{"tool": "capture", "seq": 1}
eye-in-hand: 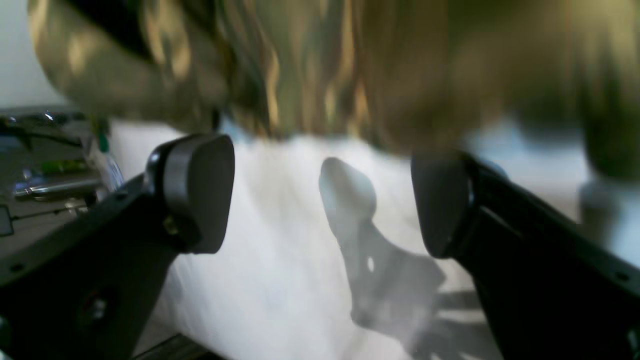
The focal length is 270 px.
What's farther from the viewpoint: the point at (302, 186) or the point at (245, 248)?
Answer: the point at (245, 248)
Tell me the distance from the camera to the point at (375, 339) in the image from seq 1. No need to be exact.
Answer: 6 inches
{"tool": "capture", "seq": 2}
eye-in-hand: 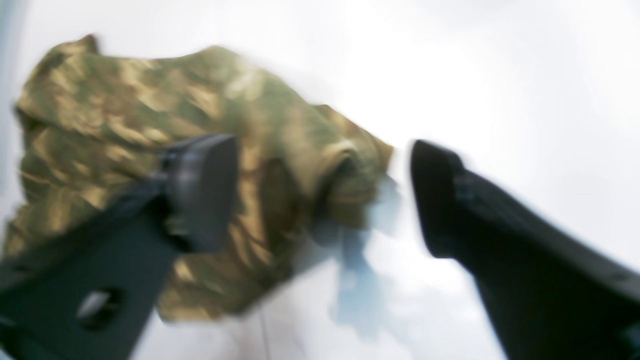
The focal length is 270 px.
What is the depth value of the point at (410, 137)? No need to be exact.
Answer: 8 inches
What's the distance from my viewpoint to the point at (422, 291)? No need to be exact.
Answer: 8 inches
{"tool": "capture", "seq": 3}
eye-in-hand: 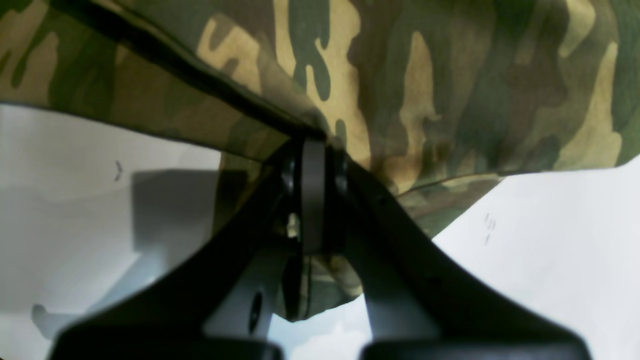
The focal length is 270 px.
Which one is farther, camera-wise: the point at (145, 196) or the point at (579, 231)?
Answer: the point at (579, 231)
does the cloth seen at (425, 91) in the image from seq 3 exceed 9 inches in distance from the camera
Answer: no
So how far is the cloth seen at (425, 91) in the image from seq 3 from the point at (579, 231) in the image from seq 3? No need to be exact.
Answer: 6 inches
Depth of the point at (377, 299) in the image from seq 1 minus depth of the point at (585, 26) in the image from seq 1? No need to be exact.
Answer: 3 inches
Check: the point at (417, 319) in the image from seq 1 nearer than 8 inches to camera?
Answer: yes
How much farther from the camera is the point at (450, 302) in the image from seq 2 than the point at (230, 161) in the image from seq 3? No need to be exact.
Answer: 4 inches
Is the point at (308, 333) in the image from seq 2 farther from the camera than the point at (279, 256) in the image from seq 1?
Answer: yes
